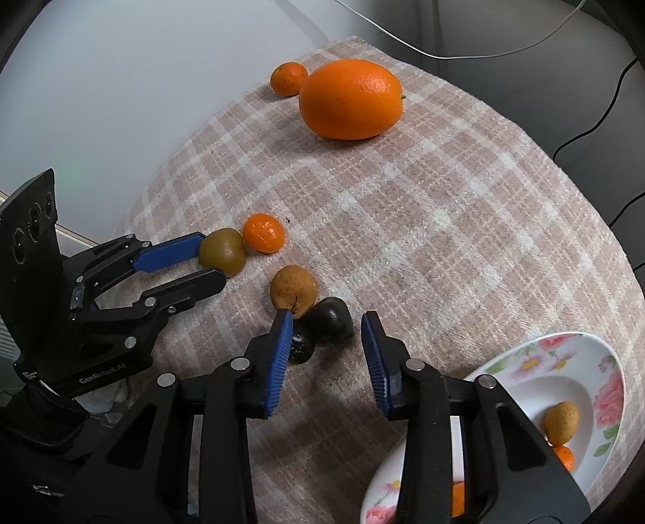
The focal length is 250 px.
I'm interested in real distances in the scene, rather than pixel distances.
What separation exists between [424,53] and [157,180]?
35.6 cm

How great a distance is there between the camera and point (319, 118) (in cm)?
15.4

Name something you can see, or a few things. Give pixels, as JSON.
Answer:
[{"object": "plate", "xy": [564, 351]}]

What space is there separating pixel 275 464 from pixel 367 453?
2.36 inches

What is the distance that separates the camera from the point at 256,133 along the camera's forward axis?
0.209 metres

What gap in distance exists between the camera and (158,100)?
7.34 inches

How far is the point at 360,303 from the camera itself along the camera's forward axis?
14.0 cm

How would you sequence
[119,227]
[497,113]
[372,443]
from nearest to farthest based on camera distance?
1. [372,443]
2. [497,113]
3. [119,227]

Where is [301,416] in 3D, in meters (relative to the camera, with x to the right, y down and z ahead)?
(-0.014, 0.096, 0.124)

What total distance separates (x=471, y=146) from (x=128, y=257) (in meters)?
0.264

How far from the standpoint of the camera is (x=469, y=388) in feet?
0.218

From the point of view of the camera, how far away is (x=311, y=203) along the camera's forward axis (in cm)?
16.8

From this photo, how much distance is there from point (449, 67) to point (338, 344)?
434 millimetres

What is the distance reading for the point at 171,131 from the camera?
22.7 centimetres

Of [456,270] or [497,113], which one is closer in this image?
[456,270]

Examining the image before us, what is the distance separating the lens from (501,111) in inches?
10.00

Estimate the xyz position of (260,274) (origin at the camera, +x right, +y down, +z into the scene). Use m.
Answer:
(-0.043, 0.013, 0.162)

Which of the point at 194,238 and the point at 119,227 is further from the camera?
the point at 119,227
